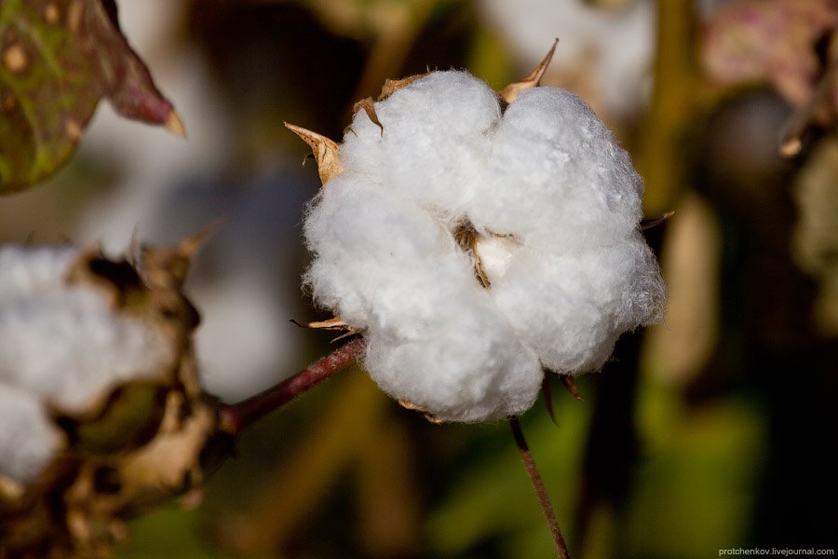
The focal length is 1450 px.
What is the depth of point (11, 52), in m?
0.33
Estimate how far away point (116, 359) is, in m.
0.30
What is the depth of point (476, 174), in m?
0.29
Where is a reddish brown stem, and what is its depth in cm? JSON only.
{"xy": [288, 389], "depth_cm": 30.1}
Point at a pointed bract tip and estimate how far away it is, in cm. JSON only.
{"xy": [530, 78], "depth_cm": 30.6}
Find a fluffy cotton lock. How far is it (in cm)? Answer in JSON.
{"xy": [480, 244], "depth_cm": 29.9}
